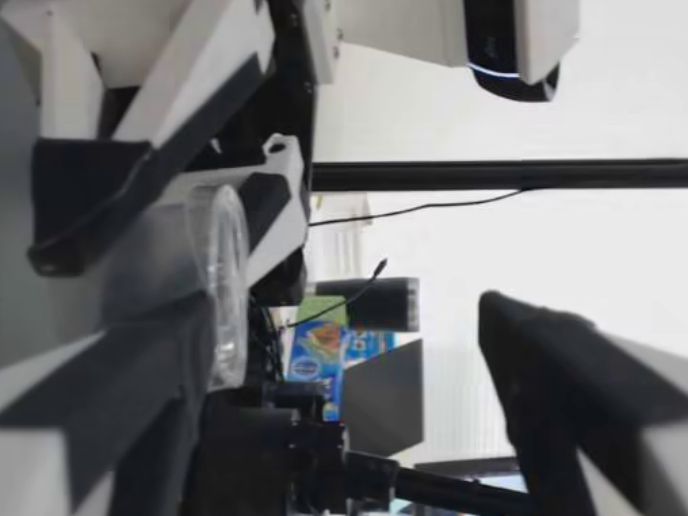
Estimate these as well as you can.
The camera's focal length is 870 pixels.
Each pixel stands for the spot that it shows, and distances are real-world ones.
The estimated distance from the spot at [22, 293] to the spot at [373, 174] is 14.5 inches.
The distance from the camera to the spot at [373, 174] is 29.2 inches.
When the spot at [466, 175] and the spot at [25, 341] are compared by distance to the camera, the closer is the spot at [25, 341].
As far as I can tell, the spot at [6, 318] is 16.5 inches from the camera.
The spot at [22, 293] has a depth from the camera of 17.2 inches.
